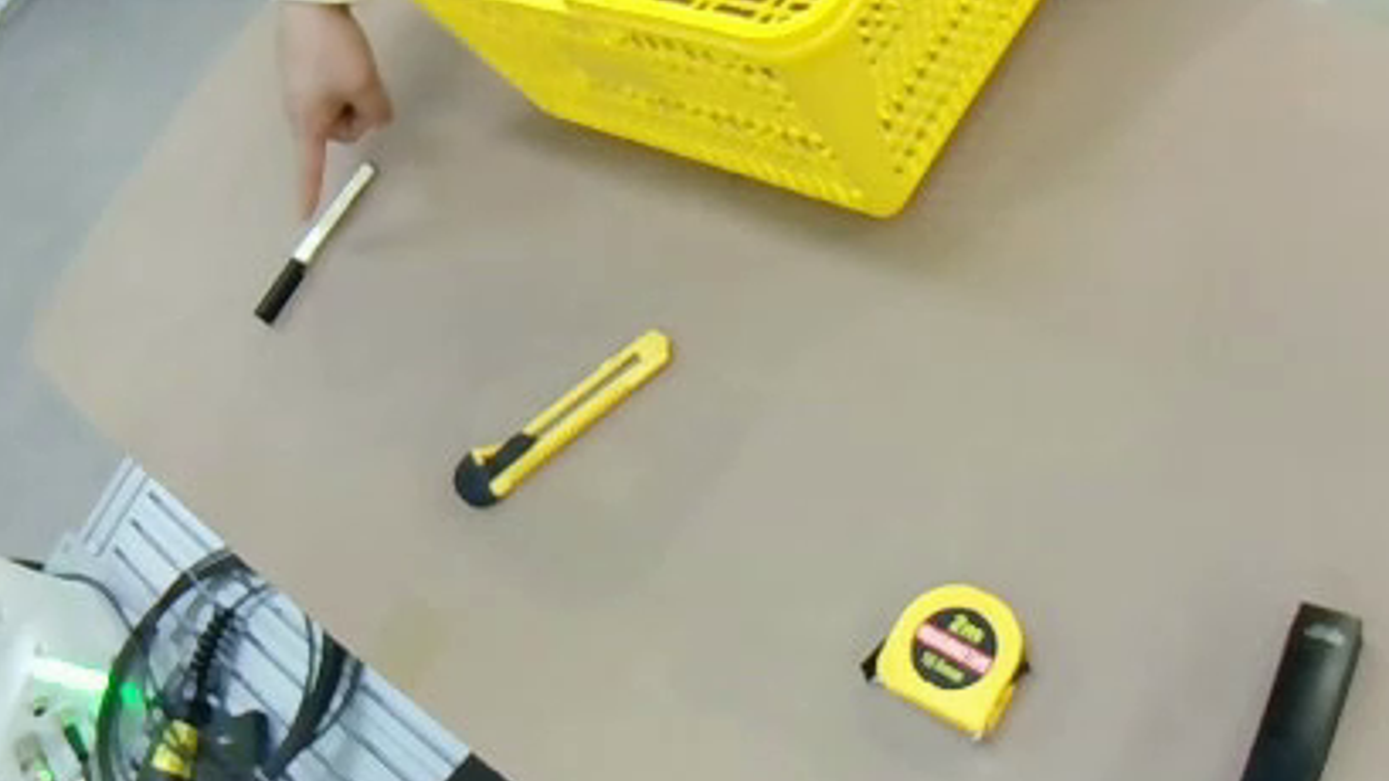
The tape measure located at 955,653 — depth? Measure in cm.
It's roughly 53.5 centimeters from the lens.

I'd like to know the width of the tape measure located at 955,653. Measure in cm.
About 6.0 centimeters, judging by the image.

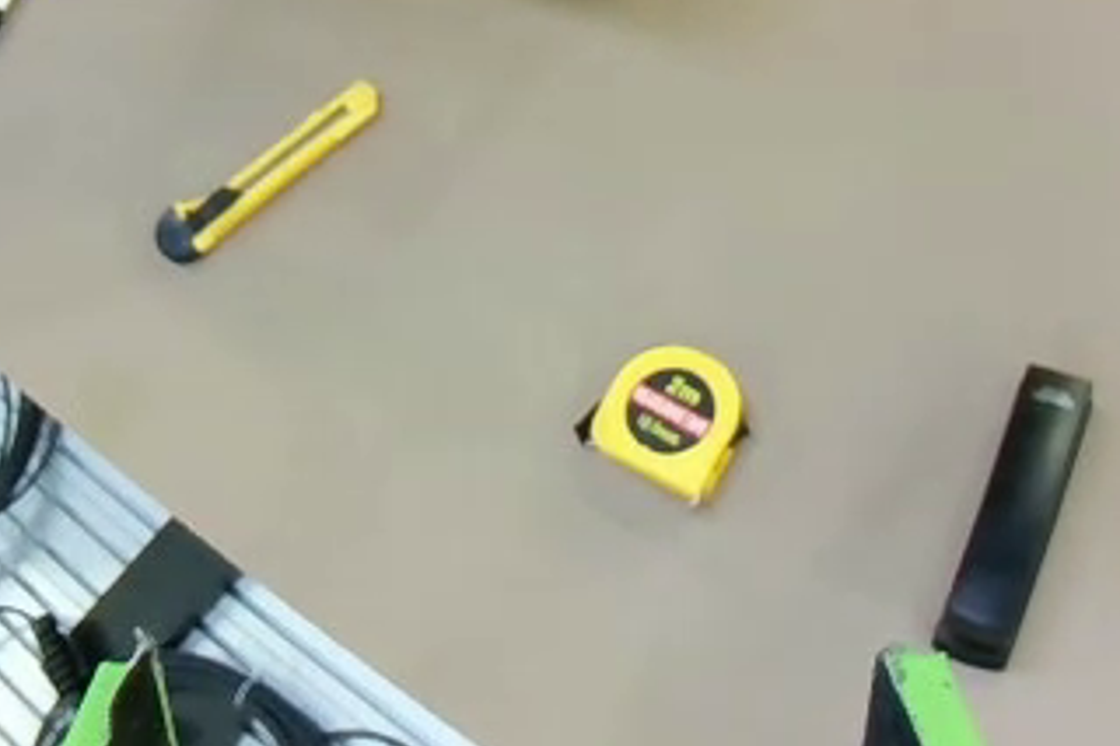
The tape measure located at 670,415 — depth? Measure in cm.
It's roughly 53.5 centimeters from the lens.

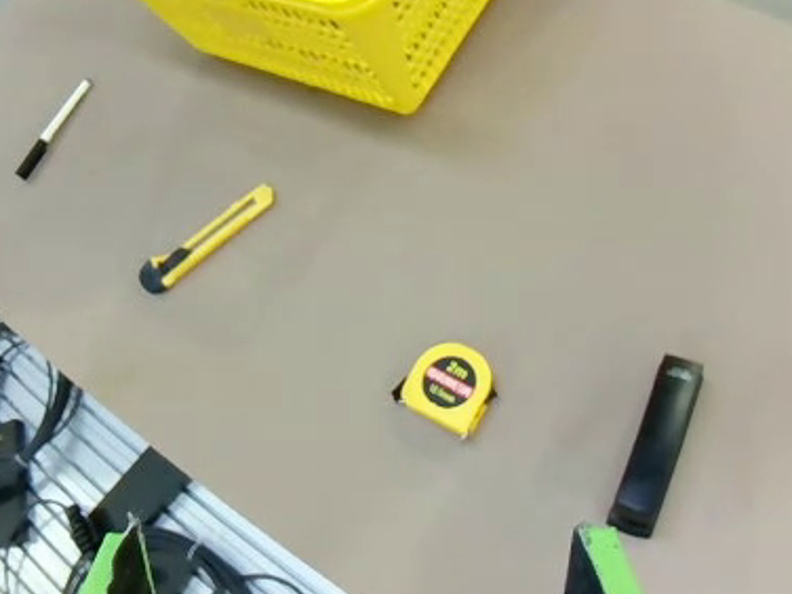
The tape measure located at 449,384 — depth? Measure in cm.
It's roughly 53.5 centimeters from the lens.

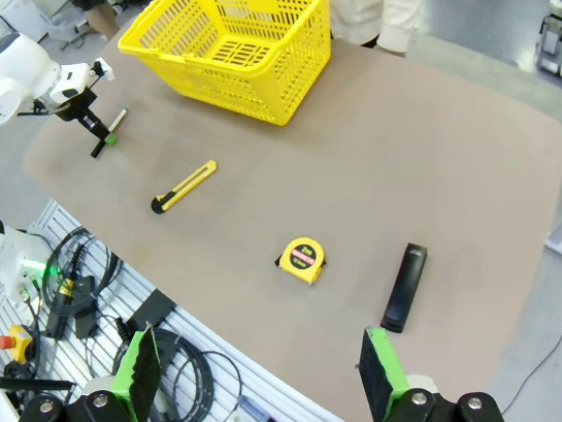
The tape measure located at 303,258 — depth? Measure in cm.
It's roughly 53.4 centimeters from the lens.

